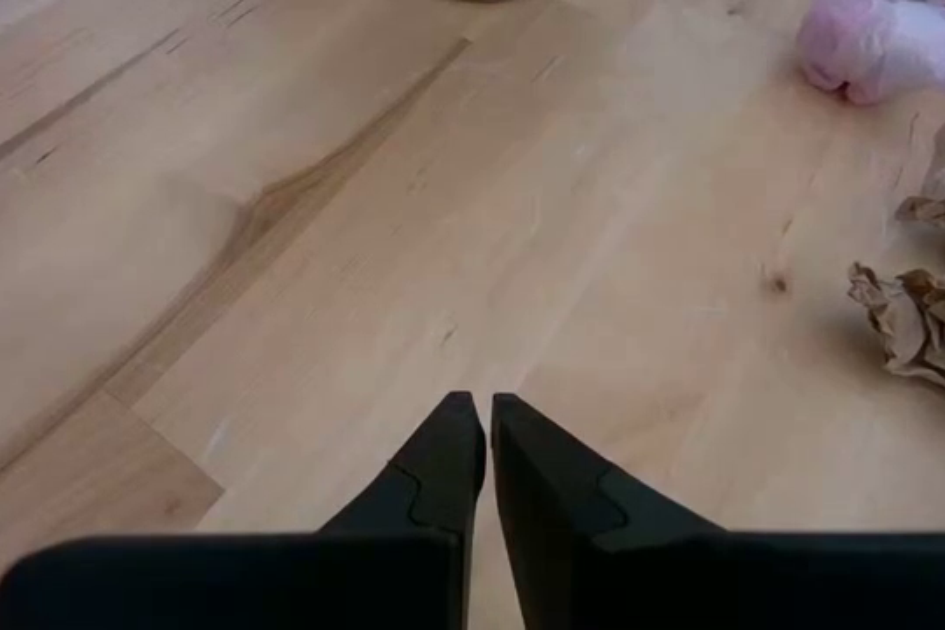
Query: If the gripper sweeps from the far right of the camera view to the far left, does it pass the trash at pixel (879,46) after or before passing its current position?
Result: before
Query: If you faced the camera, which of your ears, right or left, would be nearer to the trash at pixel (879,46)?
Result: left
